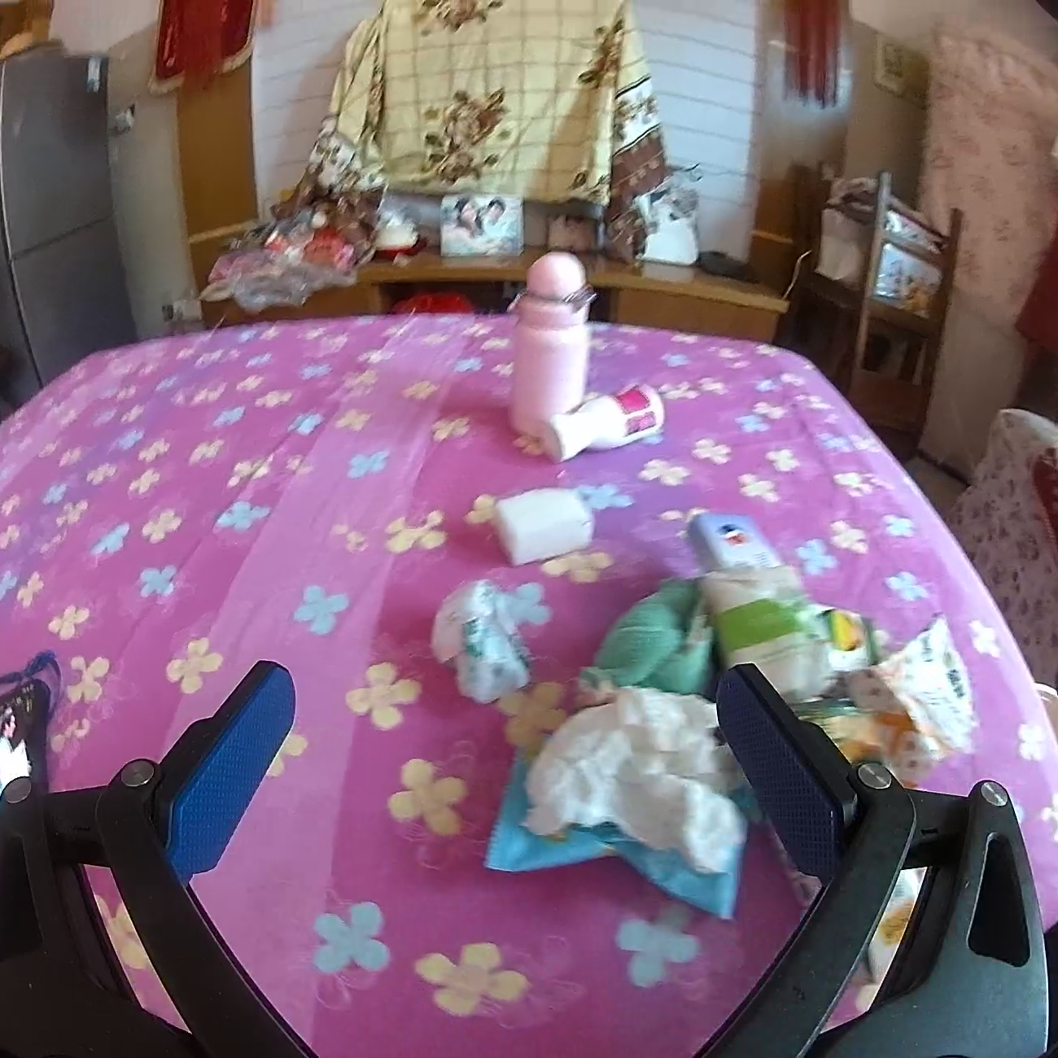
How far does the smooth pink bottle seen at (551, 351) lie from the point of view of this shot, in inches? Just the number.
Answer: 15.9
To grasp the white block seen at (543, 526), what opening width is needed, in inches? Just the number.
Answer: 2.5
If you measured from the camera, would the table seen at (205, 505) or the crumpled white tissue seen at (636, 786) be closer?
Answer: crumpled white tissue
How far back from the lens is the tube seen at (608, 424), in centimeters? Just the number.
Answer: 42.4
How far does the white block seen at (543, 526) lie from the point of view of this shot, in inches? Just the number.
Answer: 12.9
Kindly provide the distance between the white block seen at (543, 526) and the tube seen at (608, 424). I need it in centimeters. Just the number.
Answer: 14.7
